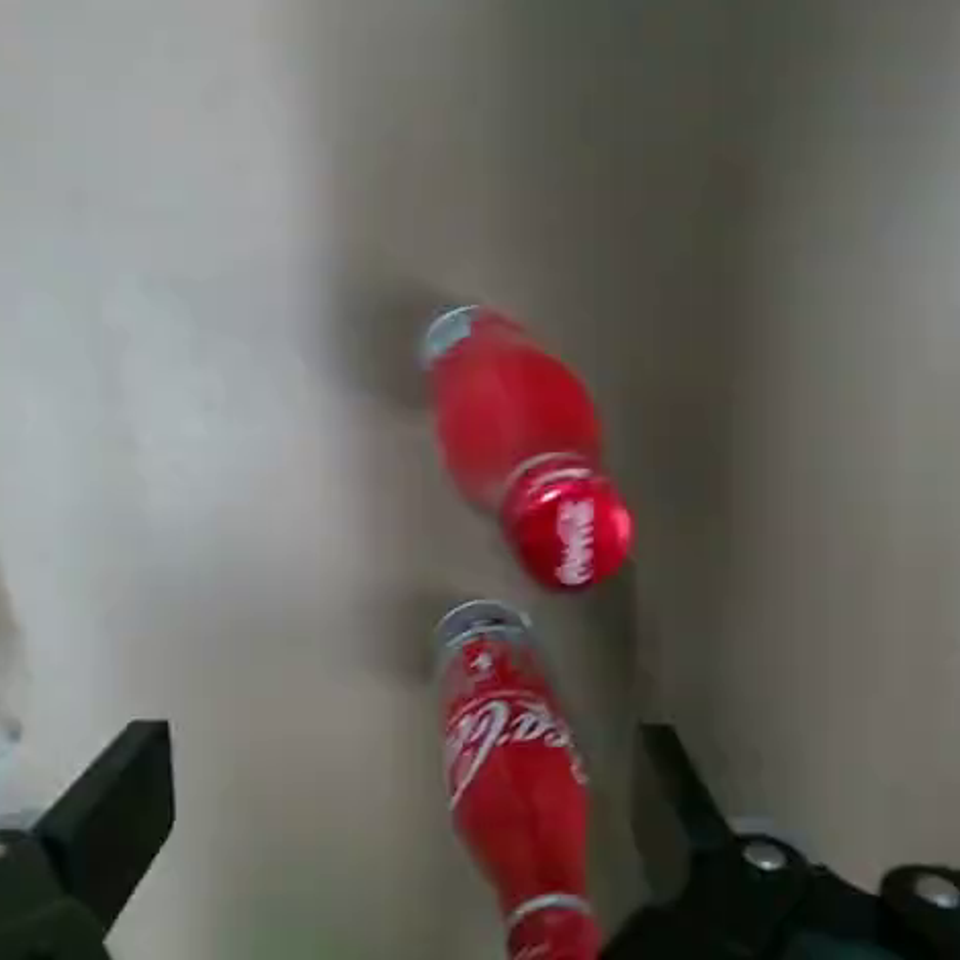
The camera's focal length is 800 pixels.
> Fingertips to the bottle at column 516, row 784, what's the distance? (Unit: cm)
14.2 centimeters.
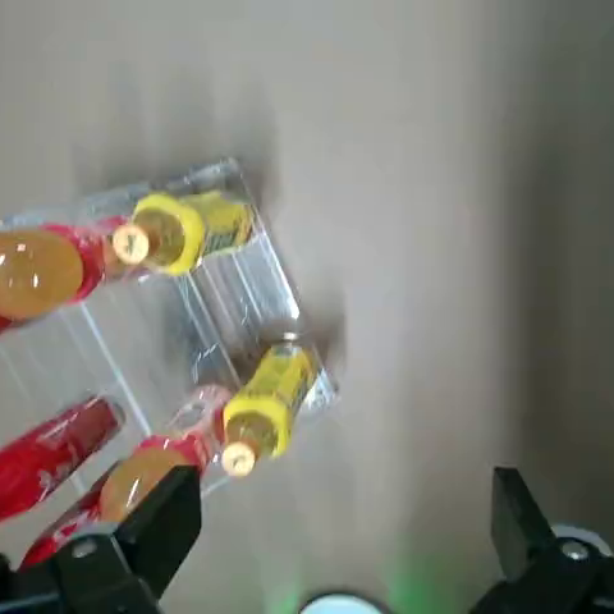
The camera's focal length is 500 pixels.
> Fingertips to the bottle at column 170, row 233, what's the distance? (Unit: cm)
31.6 centimeters.
